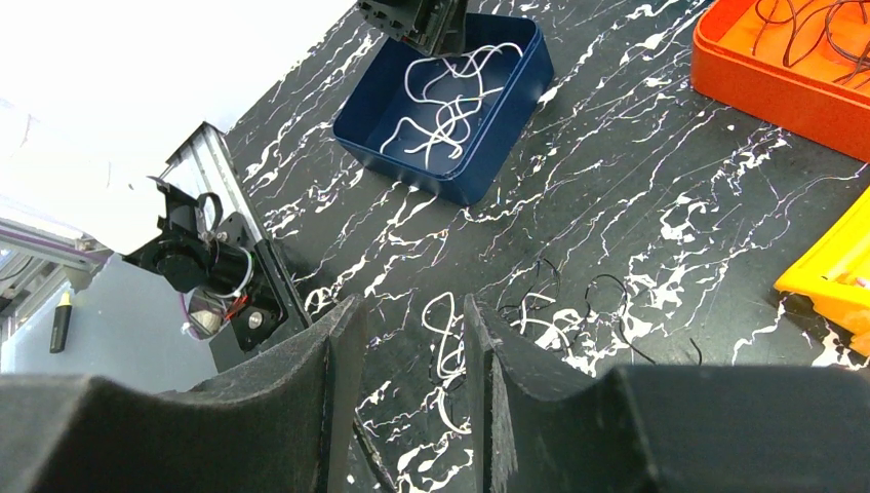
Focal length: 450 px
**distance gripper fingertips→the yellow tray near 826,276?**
About 27.0 cm.

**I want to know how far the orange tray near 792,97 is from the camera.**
About 31.7 cm.

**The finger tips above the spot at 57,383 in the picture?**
Yes.

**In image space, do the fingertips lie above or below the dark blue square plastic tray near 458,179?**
Below.

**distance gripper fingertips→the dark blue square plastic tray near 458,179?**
About 27.4 cm.

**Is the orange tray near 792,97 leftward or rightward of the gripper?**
Right.

